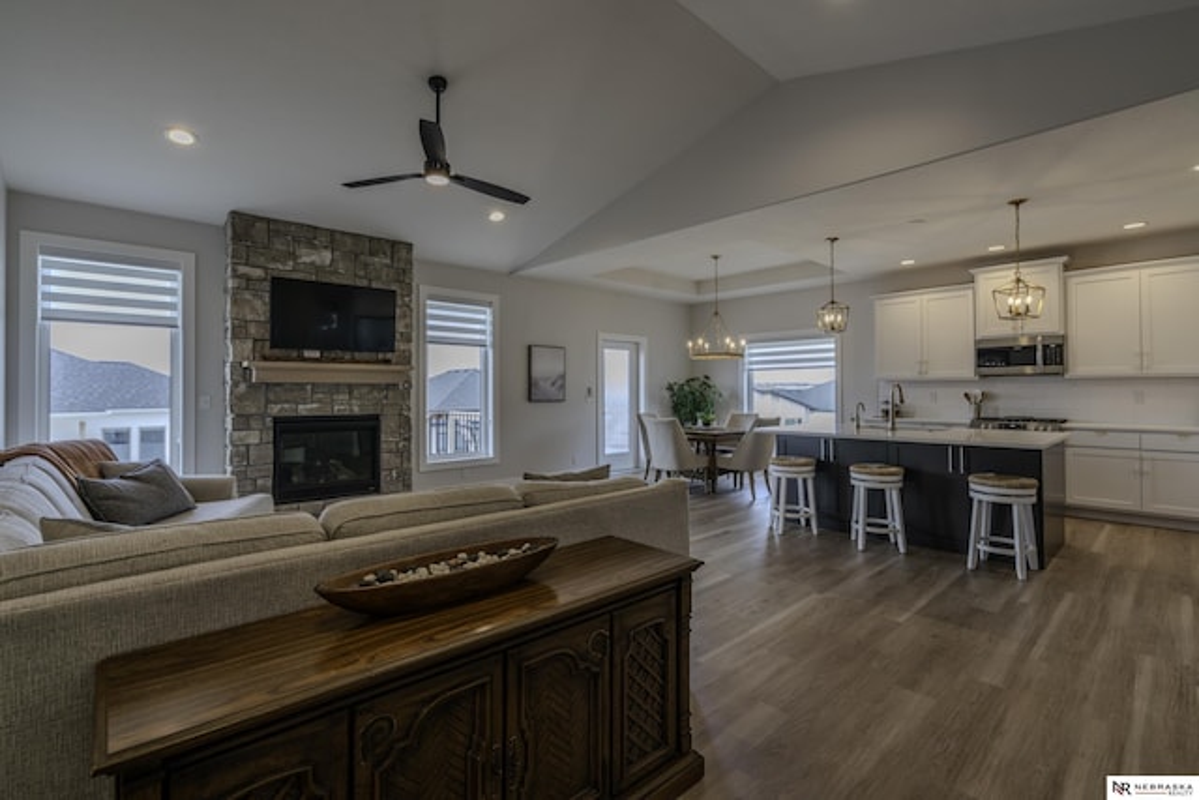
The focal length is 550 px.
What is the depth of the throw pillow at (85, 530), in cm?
168.6
